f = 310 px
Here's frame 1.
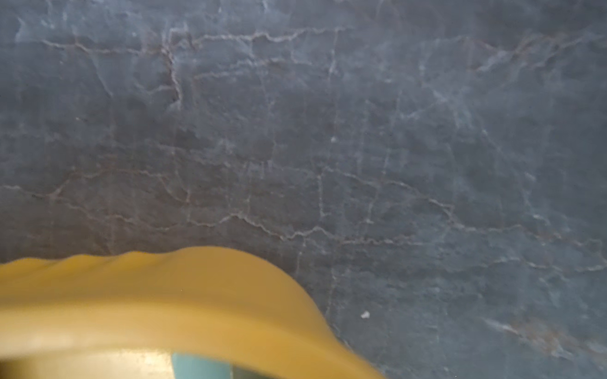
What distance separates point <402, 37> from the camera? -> 4.0 inches
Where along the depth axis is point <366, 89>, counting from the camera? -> 4.0 inches
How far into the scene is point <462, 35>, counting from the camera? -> 4.1 inches
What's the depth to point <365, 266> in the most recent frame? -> 4.2 inches
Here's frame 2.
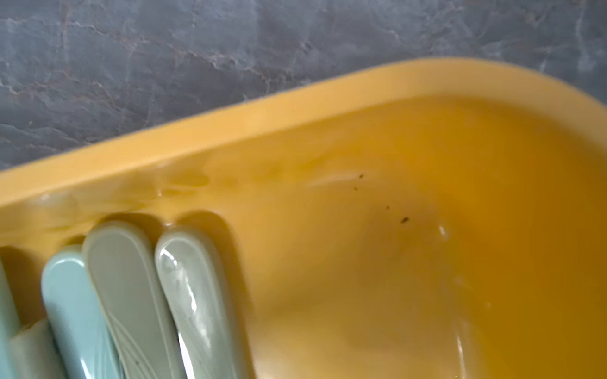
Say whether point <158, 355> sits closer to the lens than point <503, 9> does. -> Yes
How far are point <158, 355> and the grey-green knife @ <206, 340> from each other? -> 0.7 inches
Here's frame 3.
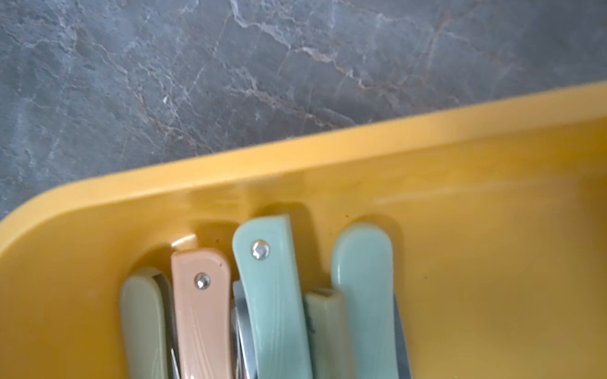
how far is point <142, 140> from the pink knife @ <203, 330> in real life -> 3.2 inches
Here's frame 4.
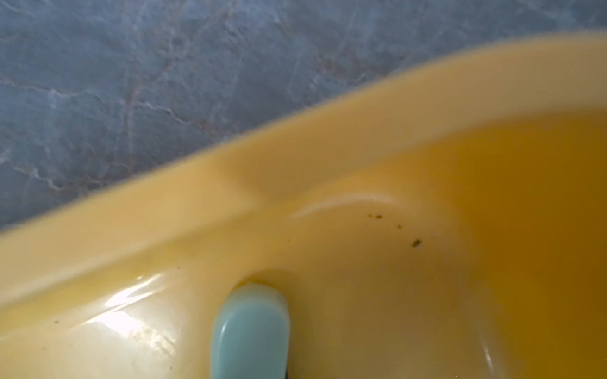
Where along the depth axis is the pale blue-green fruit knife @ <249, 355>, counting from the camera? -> 3.2 inches
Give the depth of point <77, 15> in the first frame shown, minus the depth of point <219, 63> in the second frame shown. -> -1.2 inches
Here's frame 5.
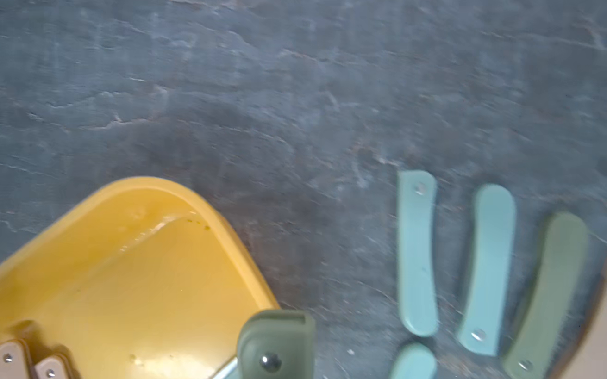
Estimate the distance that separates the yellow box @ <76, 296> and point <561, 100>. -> 14.2 inches
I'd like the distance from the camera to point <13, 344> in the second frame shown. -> 3.7 inches
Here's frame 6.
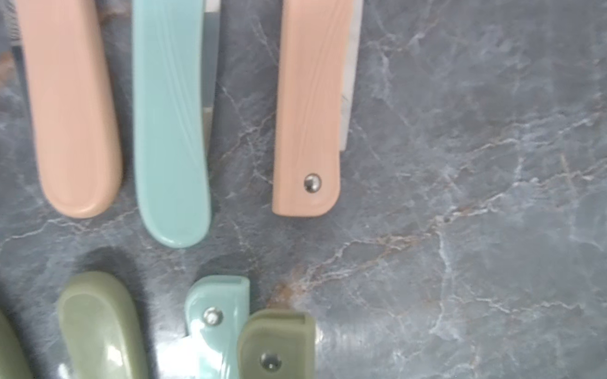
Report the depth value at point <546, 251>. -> 5.5 inches
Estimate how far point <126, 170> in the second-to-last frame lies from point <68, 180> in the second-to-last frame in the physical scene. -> 1.9 inches
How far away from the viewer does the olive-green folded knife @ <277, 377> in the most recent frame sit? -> 3.1 inches
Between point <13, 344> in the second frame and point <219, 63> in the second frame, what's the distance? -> 4.6 inches
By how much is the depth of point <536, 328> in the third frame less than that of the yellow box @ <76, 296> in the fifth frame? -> 3.5 inches
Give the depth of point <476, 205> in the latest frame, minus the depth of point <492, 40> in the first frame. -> 0.9 inches
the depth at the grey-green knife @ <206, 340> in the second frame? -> 4.2 inches
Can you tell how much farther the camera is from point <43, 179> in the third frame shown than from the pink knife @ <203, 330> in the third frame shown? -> 1.0 inches
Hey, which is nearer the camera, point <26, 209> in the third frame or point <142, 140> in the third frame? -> Point <26, 209> in the third frame
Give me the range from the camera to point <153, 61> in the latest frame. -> 3.4 inches
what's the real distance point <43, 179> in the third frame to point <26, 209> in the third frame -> 3.4 inches
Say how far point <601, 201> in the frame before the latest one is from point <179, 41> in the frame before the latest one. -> 11.8 inches
